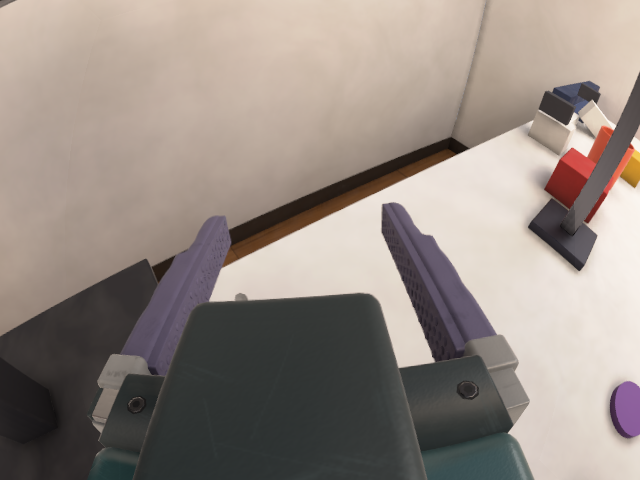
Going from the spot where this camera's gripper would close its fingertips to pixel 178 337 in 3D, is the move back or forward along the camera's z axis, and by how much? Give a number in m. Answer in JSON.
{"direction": "back", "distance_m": 0.075}

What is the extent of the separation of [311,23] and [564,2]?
125.3cm

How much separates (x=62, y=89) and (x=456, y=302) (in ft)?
2.965

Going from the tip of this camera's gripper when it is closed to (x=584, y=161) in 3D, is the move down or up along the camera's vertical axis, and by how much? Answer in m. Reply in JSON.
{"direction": "up", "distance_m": 0.114}

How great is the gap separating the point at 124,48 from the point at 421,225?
0.793 metres

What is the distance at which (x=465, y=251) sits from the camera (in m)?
0.320

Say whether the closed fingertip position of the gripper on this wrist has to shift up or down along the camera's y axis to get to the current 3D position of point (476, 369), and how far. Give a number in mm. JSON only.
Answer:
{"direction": "down", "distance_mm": 36}

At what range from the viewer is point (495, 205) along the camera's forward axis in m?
0.377

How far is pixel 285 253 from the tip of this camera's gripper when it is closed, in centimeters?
14.2

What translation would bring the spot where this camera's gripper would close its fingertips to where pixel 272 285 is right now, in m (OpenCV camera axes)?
(-0.034, 0.049, 0.113)

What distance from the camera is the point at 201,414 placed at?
32 millimetres

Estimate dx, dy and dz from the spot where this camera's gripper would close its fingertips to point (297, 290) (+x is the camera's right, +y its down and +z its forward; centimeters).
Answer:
(-1.1, 5.2, 11.1)

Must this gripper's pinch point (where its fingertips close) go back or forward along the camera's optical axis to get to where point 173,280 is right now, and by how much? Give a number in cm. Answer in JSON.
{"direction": "back", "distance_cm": 5.7}

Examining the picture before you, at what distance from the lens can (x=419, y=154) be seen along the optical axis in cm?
178.9

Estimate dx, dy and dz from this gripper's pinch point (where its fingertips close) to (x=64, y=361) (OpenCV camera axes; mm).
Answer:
(-201, 108, 26)

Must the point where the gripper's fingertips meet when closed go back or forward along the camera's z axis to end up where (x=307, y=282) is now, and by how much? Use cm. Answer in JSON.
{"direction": "forward", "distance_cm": 11.7}

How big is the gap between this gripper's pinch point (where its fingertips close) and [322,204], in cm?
135.3

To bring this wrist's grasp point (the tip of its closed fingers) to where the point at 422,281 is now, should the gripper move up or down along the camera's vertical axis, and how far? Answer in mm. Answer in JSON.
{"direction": "down", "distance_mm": 23}

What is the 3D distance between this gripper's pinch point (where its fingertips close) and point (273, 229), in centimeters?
123.3

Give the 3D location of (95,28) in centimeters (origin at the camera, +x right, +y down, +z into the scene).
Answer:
(-52.9, -49.9, 52.0)
